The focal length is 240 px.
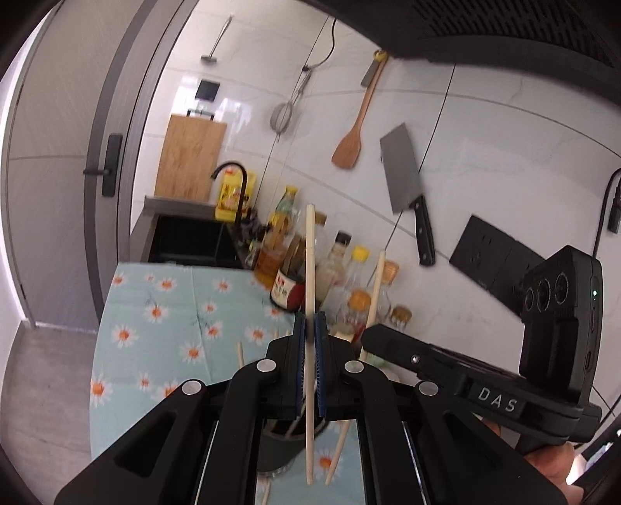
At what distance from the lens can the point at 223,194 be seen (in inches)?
38.43

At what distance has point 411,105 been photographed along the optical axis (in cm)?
41.1

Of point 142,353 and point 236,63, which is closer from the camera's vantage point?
point 142,353

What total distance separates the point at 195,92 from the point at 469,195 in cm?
101.9

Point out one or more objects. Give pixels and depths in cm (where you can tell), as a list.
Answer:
- pale wooden chopstick (309,249)
- cup (280,447): 17.8 cm
- cleaver (408,187): 41.4 cm

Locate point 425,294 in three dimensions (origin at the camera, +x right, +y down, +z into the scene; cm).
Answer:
(20.0, 6.0, 38.7)

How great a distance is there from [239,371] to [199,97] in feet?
3.486

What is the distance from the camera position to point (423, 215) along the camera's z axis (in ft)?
1.244

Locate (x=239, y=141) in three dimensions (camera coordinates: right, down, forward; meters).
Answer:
(-0.323, -0.522, 0.939)

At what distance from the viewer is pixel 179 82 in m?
0.663

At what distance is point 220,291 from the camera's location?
1.908 feet

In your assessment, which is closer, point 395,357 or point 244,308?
point 395,357

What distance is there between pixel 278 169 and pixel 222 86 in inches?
18.12

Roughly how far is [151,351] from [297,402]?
1.362 feet

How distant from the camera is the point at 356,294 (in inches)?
15.30

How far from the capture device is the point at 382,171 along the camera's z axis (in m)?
0.483

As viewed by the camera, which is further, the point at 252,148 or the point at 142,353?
the point at 252,148

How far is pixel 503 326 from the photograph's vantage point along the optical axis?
0.261 meters
